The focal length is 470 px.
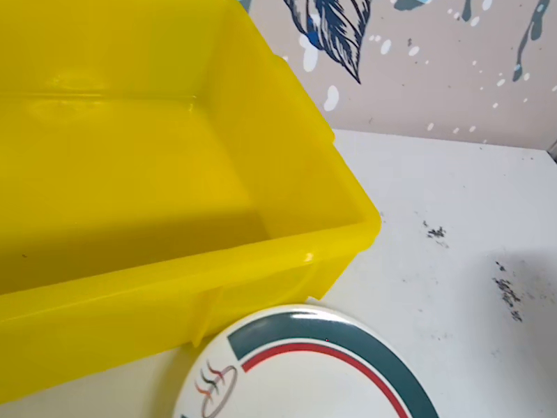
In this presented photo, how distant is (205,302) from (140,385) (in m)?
0.067

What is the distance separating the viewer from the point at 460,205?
0.516 metres

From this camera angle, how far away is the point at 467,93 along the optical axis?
1.902 feet

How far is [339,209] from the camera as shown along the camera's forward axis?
0.307 metres

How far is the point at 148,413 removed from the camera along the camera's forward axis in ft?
0.890

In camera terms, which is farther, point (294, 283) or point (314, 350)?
point (314, 350)

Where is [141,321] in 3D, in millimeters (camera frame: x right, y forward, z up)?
(-66, 238, -52)

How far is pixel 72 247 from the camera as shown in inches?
12.34

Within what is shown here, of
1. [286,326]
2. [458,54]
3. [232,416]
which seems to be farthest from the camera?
[458,54]

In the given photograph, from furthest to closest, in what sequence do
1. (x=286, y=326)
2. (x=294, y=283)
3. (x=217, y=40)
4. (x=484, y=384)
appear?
(x=217, y=40) > (x=484, y=384) > (x=286, y=326) > (x=294, y=283)

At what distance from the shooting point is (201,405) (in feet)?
0.887

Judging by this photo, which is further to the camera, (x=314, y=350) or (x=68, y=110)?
(x=68, y=110)

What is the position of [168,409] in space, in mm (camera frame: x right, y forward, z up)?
(-62, 276, -108)

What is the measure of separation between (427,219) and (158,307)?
0.323 metres

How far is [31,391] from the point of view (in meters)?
0.253

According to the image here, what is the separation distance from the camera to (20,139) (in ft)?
1.152

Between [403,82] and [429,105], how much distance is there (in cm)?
6.0

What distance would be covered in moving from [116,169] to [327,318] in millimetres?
186

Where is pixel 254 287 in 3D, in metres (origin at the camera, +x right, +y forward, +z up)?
(-0.012, 0.270, -0.042)

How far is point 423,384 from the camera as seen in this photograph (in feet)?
1.130

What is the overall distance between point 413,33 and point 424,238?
0.670ft

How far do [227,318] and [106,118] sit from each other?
192 mm

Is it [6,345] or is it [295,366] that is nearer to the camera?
[6,345]
